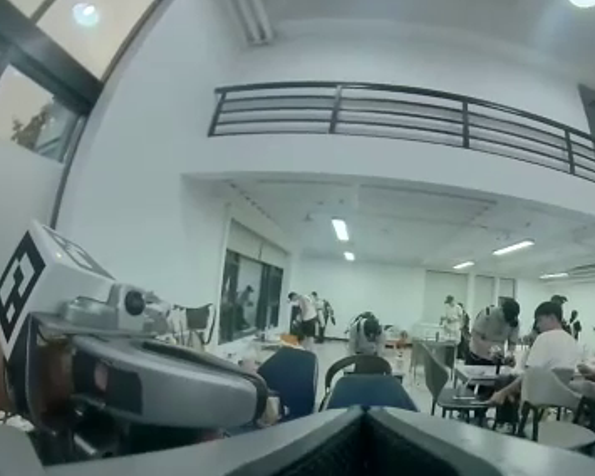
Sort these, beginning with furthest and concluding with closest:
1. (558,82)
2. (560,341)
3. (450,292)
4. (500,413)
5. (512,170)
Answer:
(450,292), (558,82), (512,170), (500,413), (560,341)

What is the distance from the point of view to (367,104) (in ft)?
10.061

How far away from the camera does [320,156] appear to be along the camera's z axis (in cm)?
280.7

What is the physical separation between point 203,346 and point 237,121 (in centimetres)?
282.4

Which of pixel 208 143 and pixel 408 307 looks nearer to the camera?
pixel 208 143

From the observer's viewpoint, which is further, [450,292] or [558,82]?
[450,292]

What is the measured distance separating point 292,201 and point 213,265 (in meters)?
1.691

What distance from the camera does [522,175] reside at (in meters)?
2.160

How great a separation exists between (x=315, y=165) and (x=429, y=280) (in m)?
5.354

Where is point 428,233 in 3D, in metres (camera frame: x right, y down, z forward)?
(2.591, -0.149, 4.667)

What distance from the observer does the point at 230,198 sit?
4442 millimetres

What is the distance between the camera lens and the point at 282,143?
2.974 meters

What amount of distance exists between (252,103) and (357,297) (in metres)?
5.422

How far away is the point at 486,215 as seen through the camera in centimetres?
330.6

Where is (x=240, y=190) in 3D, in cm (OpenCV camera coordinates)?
(-96.7, -80.8, 444.6)

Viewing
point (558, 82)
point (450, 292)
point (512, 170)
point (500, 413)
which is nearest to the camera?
point (500, 413)

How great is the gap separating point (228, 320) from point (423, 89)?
5052 millimetres

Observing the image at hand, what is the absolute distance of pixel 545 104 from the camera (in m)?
2.595

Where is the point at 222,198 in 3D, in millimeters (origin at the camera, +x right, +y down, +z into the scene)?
(-1223, -644, 4255)

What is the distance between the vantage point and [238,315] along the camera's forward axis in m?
5.350

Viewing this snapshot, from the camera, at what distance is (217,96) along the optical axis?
12.121 ft

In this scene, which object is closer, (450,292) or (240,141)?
(240,141)

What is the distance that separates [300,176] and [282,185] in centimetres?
105.2
